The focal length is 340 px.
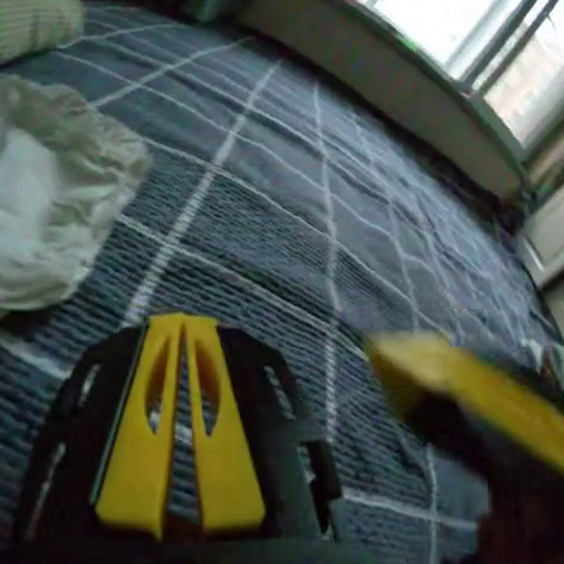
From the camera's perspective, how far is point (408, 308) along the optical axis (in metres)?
0.578

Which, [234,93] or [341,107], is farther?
[341,107]

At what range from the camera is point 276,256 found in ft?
1.347

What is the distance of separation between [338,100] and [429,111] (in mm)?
655

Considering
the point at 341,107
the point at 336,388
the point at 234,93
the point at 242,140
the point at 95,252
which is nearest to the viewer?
the point at 95,252

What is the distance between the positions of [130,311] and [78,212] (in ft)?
0.320

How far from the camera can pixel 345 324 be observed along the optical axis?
16.44 inches

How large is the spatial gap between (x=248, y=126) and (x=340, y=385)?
1.721 feet

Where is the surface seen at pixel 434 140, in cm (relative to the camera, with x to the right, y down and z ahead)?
(91.8, -81.5, 183.6)

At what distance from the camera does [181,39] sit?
2.932ft

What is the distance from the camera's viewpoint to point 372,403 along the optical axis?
14.65 inches

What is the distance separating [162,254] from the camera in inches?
12.29

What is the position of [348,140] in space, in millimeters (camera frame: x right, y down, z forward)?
(229, -449, 1051)

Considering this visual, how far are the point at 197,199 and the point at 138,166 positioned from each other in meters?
0.095

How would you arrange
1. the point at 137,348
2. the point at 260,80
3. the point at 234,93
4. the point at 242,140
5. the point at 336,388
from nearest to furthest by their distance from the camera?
the point at 137,348, the point at 336,388, the point at 242,140, the point at 234,93, the point at 260,80

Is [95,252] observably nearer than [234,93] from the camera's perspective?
Yes

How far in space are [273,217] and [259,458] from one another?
417mm

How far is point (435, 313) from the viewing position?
0.662 metres

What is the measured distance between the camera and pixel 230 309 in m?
0.320

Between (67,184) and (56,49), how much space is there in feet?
1.567

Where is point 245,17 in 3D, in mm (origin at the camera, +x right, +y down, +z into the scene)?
(-92, -1339, 1432)

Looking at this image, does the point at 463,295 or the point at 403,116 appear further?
the point at 403,116

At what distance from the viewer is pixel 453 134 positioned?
1.801 metres
